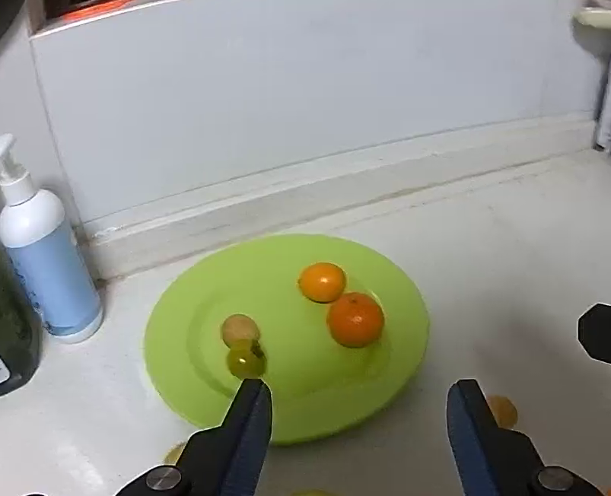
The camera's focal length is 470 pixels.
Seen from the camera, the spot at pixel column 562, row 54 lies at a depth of 21 inches.
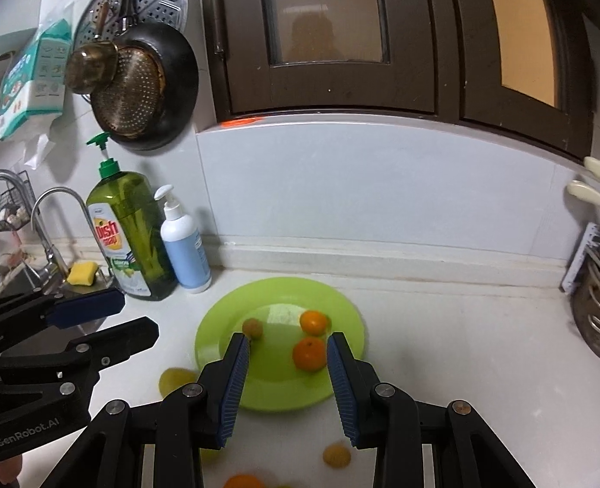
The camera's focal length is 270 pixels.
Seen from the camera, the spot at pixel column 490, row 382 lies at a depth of 10 inches.
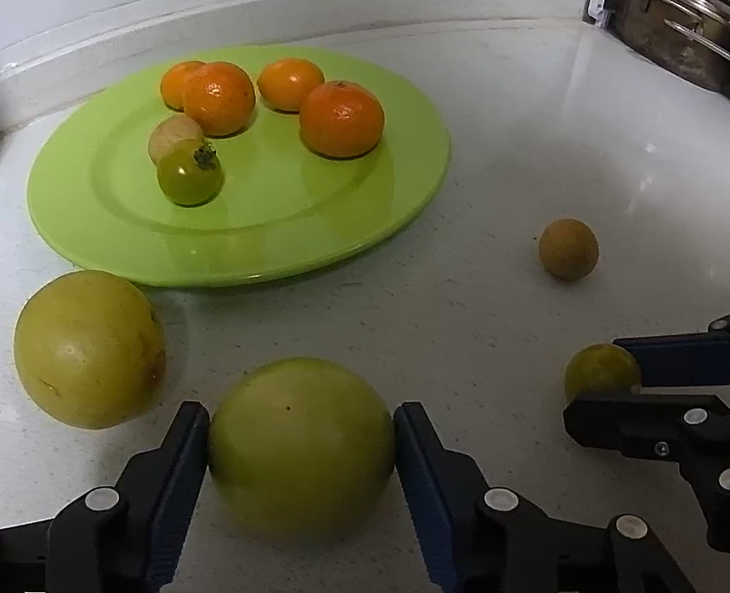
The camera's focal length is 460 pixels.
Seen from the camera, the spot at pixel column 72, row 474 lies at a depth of 5 inches.
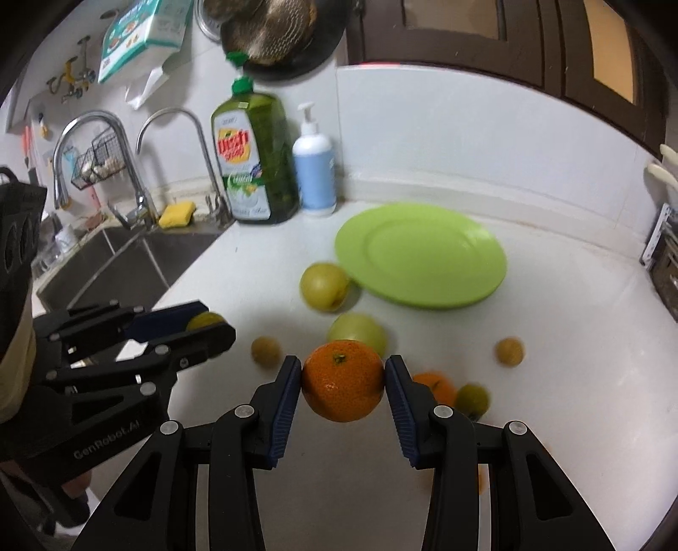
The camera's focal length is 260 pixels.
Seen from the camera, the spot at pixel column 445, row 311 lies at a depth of 10 inches.
